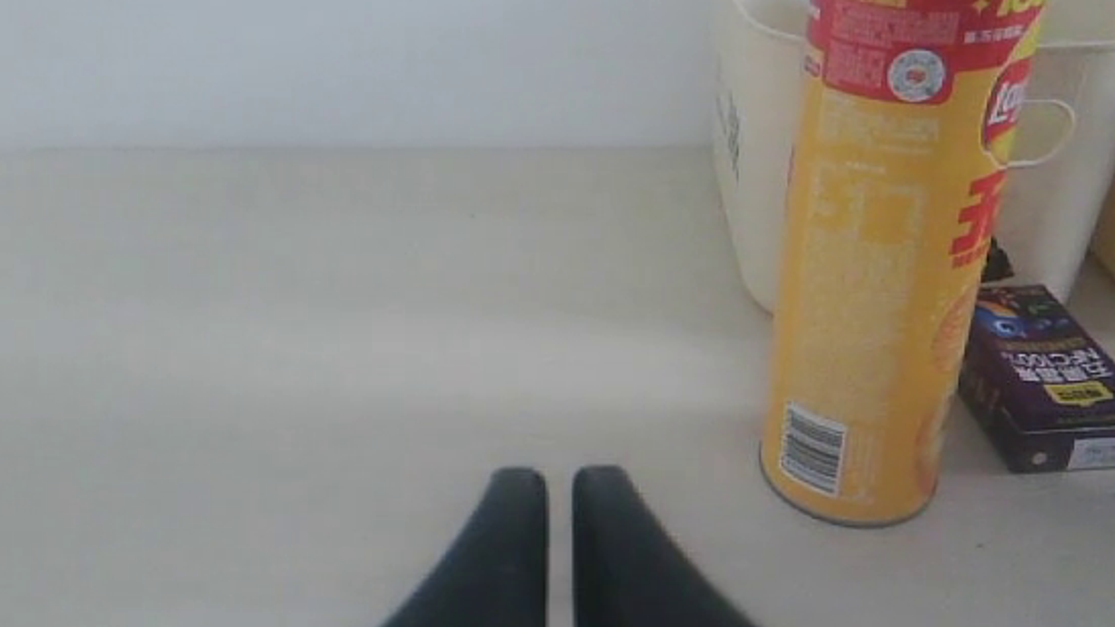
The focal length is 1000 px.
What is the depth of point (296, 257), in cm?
55.6
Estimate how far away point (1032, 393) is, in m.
0.376
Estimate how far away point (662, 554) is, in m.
0.093
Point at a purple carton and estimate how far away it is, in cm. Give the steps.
Pixel: (1044, 391)
Endpoints: (992, 438), (1094, 342)
Span in the image = √((1094 - 992)² + (438 - 342)²) = 140 px
True span ≈ 5.7 cm
Depth = focal length × true span / span in the image = 1000 × 5.7 / 140 = 40.7 cm
